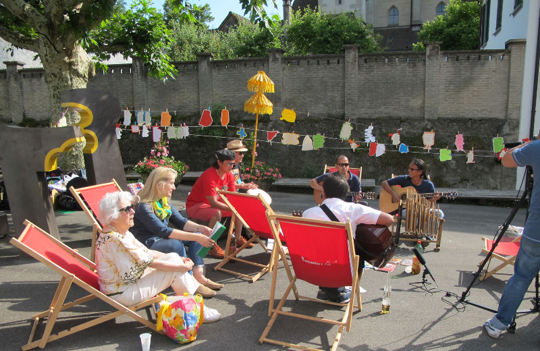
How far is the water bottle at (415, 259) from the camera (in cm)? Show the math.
Opposite edges: (419, 240), (415, 274)
Actual size ≈ 39.1 cm
Size in the image = √((419 − 415)² + (274 − 240)²) = 34 px
Focal length ≈ 400 px
Distance = focal length × actual size ÷ size in the image = 400 × 39.1 ÷ 34 = 460.0 cm
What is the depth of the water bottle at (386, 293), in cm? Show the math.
Opposite edges: (389, 273), (384, 314)
Actual size ≈ 37.7 cm
Size in the image = √((389 − 384)² + (314 − 273)²) = 41 px
Distance = focal length × actual size ÷ size in the image = 400 × 37.7 ÷ 41 = 367.8 cm
